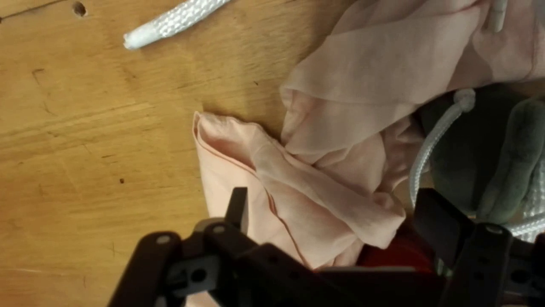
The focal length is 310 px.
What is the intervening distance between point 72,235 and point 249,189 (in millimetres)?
212

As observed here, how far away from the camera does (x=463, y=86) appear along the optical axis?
0.165 m

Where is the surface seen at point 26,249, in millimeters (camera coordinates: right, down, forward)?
(-266, 101, 335)

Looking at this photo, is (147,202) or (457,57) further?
(147,202)

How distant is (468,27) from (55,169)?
324 millimetres

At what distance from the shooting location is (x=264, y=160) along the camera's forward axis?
203mm

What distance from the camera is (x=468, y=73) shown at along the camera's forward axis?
0.535 ft

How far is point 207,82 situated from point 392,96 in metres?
0.125

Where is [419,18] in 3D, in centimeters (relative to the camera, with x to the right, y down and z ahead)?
(6.6, -6.2, 14.1)

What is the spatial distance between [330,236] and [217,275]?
3.59 inches

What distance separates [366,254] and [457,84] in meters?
0.123

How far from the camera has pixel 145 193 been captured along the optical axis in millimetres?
271

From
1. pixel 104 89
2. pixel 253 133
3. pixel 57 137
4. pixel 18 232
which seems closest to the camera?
pixel 253 133

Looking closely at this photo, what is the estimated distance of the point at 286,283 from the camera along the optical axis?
8.1 centimetres

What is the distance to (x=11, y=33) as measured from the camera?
233 millimetres

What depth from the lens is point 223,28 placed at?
7.94 inches

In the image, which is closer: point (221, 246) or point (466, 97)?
point (221, 246)

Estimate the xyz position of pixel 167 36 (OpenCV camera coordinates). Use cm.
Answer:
(-7.1, -7.9, 20.7)

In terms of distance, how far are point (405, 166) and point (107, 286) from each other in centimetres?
32.3

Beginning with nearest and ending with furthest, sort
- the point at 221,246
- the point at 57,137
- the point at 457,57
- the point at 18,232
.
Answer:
the point at 221,246
the point at 457,57
the point at 57,137
the point at 18,232

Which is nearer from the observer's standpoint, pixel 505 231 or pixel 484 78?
pixel 505 231

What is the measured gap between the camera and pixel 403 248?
0.206 m

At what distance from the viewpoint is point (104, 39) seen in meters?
0.221
